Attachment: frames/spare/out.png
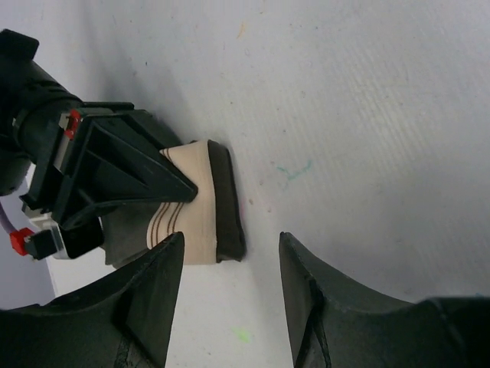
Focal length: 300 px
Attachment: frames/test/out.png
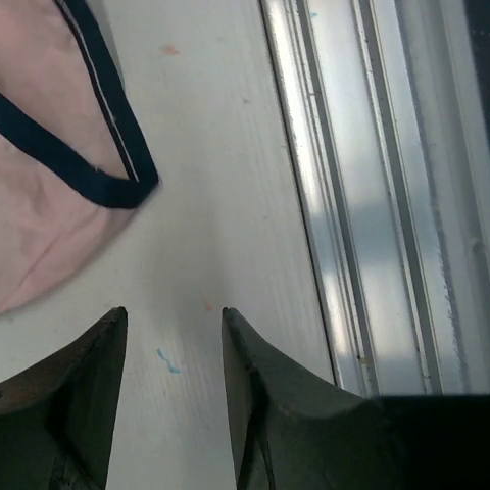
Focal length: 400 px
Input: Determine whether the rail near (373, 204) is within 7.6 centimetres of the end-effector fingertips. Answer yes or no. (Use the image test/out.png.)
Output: no
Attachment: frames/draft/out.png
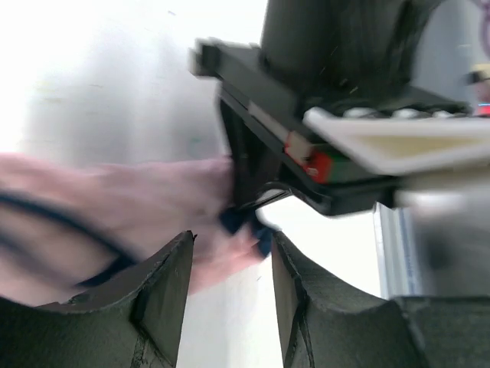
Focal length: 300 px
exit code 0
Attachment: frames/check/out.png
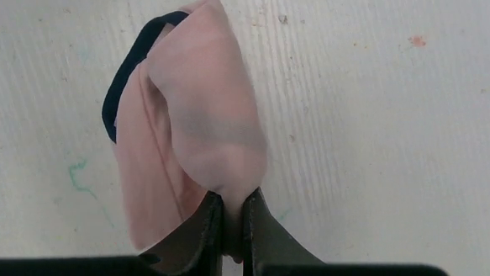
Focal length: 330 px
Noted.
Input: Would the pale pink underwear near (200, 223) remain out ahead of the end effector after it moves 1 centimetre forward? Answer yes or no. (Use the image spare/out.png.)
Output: yes
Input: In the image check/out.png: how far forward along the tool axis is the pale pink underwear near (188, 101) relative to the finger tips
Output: ~1.5 centimetres
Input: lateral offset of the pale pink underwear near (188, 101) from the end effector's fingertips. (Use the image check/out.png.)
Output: 1.8 centimetres left
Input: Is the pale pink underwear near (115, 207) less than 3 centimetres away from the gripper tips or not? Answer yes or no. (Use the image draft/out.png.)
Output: no
